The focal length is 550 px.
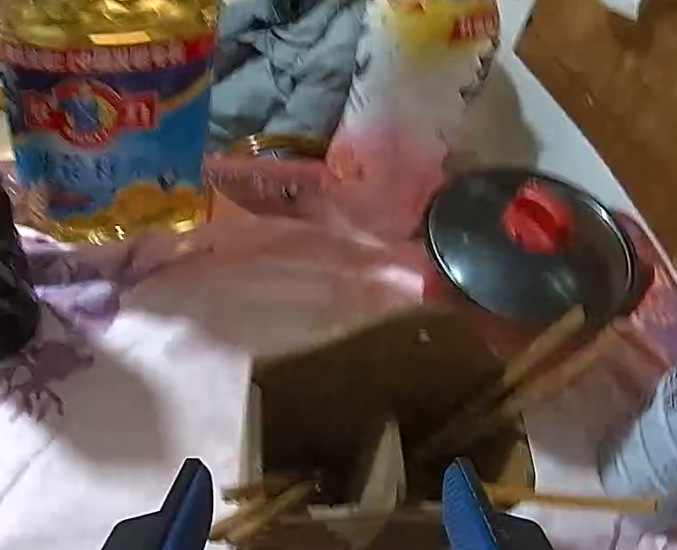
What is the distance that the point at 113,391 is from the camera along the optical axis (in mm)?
374

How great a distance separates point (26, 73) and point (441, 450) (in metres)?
0.354

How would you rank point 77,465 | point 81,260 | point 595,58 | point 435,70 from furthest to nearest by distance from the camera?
1. point 595,58
2. point 81,260
3. point 435,70
4. point 77,465

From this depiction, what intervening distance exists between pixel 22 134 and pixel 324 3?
30.39 inches

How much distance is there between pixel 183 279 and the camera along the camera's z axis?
0.441 m

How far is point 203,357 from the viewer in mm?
410

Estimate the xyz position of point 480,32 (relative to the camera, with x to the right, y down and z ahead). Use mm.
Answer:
(103, -181, 365)

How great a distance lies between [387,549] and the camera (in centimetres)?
34.1

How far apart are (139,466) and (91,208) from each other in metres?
0.197

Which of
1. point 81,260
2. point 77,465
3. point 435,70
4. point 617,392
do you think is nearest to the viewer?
point 77,465

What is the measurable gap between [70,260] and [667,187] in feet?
2.601

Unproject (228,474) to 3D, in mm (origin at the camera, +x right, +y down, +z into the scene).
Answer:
(-77, 137, 355)

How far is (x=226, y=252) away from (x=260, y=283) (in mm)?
40

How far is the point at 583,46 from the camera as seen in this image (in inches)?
35.13

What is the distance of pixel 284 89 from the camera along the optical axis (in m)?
0.924

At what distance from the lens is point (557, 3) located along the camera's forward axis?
0.954 meters

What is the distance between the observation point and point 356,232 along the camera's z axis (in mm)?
505

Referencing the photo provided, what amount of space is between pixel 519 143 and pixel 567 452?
841 mm

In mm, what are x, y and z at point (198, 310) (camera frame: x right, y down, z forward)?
(-113, 28, 432)

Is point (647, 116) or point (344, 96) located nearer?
point (647, 116)

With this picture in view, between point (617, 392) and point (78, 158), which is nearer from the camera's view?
point (78, 158)

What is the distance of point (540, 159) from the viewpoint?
3.430ft

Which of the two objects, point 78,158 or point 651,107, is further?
point 651,107
